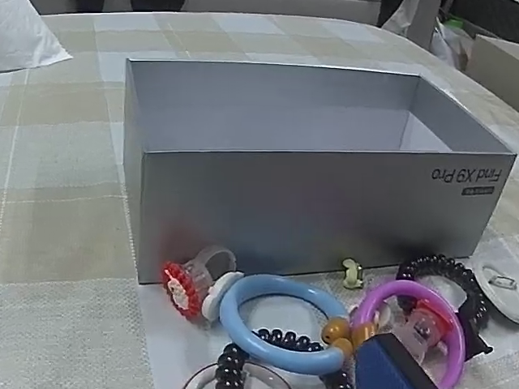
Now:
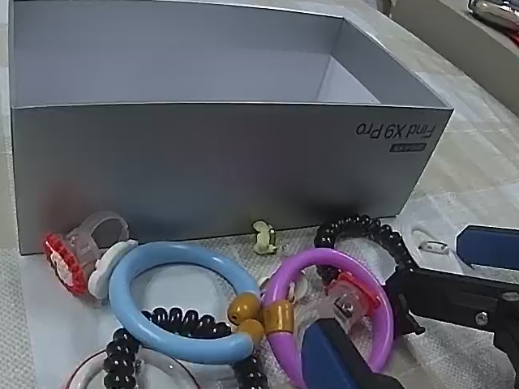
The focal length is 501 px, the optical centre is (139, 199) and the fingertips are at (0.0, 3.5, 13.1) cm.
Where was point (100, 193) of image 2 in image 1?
[213, 228]
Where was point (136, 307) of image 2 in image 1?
[245, 325]
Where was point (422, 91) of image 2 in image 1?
[493, 141]
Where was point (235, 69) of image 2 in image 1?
[325, 124]
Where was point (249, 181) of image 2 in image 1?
[337, 219]
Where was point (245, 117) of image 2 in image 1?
[334, 164]
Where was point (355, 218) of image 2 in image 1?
[432, 257]
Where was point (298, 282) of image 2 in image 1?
[382, 311]
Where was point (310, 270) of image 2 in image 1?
[392, 300]
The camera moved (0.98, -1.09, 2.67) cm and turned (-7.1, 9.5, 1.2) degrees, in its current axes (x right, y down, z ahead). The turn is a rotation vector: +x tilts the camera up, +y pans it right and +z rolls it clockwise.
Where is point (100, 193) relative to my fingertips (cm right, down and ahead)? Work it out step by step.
Same point in image 1: (213, 228)
Lens distortion: small
Without the rotation = (213, 228) rotated by (7.1, -9.5, -1.2) degrees = (129, 165)
Disparity in x = 129 - 100 = 29 px
Pixels from centre = 129 - 139 = -10 px
Depth = (focal length × move right - pixels from centre × move ahead) / disparity = (501 × 0.98 - (-10) × 2.67) / 29 = (490.98 - (-26.7)) / 29 = 517.68 / 29 = 17.9 cm
Right of the camera = (x - centre x) × depth / focal length = (100 - 139) × 17.9 / 501 = -1.4 cm
Down from the camera = (y - centre y) × depth / focal length = (193 - 199) × 17.9 / 501 = -0.2 cm
Offset = (right, down, depth) - fingertips = (-1.4, -0.2, 17.9) - (0.0, 3.5, 13.1) = (-1.4, -3.7, 4.8) cm
Between the fingers? no
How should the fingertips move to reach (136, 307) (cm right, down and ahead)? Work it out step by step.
Same point in image 1: (245, 325)
Lens distortion: small
Without the rotation = (245, 325) rotated by (7.1, -9.5, -1.2) degrees = (161, 257)
Disparity in y = 257 - 307 = -50 px
Pixels from centre = 257 - 199 = 58 px
Depth = (focal length × move down - pixels from centre × move ahead) / disparity = (501 × (-1.09) - 58 × 2.67) / (-50) = (-546.09 - 154.86) / (-50) = -700.95 / (-50) = 14.0 cm
Right of the camera = (x - centre x) × depth / focal length = (136 - 139) × 14.0 / 501 = -0.1 cm
Down from the camera = (y - centre y) × depth / focal length = (307 - 199) × 14.0 / 501 = 3.0 cm
Offset = (right, down, depth) - fingertips = (-0.1, 3.0, 14.0) - (0.0, 3.5, 13.1) = (-0.1, -0.5, 0.9) cm
Between the fingers? maybe
